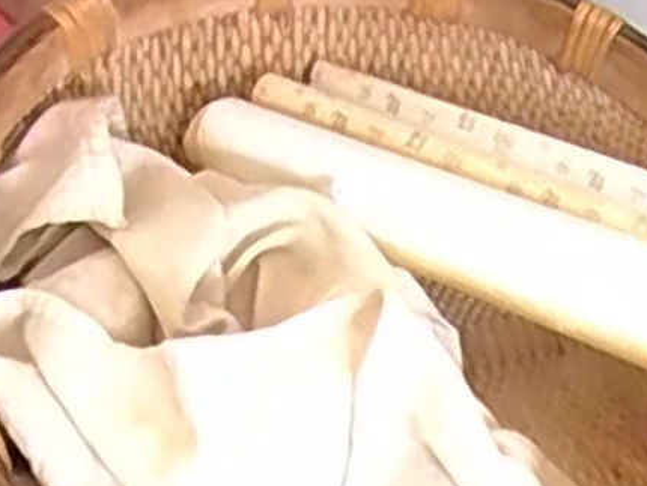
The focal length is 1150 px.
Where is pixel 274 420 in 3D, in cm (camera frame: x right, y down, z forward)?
(-1.8, 6.5, 42.1)

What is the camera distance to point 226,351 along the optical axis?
0.42 metres

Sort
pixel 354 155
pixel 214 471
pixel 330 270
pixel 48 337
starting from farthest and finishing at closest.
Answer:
pixel 354 155 > pixel 330 270 > pixel 48 337 > pixel 214 471

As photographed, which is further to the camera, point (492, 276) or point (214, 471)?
point (492, 276)

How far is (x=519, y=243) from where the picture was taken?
19.75 inches

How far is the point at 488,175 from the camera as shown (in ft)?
1.75

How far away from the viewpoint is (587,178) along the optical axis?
543 millimetres

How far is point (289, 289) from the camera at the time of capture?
1.650 feet

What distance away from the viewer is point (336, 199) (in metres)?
0.54

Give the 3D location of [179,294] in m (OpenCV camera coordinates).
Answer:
(-0.057, 0.021, 0.467)

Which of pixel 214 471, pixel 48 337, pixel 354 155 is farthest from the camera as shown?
pixel 354 155

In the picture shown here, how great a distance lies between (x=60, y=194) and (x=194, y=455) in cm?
14.4

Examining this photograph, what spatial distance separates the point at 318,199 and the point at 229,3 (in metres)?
0.15

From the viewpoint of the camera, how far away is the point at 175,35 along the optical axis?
606 mm

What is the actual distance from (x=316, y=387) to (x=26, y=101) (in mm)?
213

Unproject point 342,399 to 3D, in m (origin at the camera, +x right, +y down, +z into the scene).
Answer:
(0.007, 0.059, 0.435)

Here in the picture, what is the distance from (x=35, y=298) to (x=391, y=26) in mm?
274

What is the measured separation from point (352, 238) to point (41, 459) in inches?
6.70

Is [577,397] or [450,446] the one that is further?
[577,397]

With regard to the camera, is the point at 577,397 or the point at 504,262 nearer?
the point at 504,262

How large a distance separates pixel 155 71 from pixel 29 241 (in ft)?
0.46

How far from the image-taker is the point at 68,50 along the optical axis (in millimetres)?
560

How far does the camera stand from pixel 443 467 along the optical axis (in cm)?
43.7
